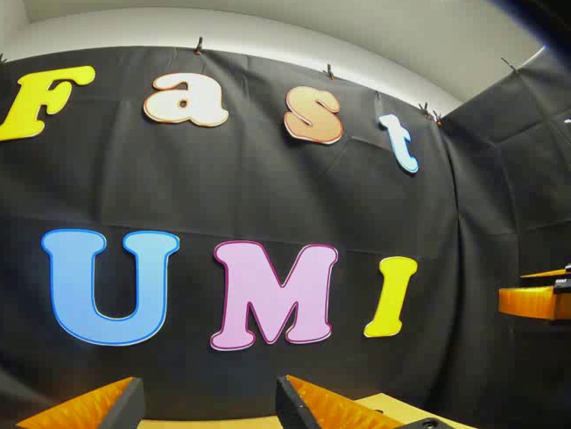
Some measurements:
shallower of pixel column 163, row 237 and pixel column 303, row 271: Pixel column 163, row 237.
shallower of pixel column 105, row 207 and pixel column 224, row 113: Pixel column 105, row 207.
shallower of pixel column 140, row 318 and pixel column 257, row 332: Pixel column 140, row 318.
